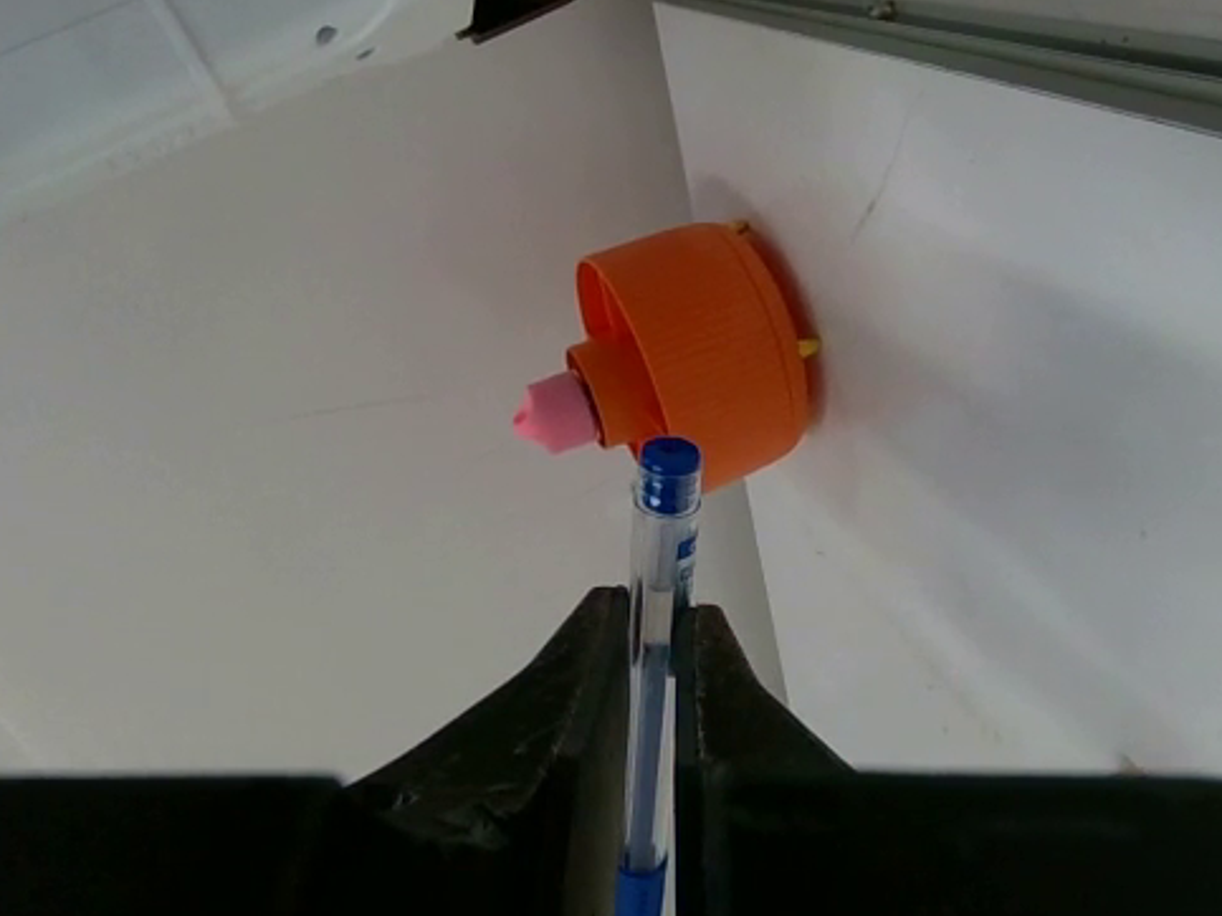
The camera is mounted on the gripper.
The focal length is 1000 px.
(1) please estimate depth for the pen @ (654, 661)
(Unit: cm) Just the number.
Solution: 14.7
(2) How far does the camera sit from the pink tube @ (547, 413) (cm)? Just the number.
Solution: 54.3
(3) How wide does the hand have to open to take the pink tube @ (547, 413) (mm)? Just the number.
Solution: 42
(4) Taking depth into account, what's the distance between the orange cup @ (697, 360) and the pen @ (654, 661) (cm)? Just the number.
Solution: 37.6
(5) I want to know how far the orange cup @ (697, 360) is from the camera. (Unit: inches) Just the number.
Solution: 20.0
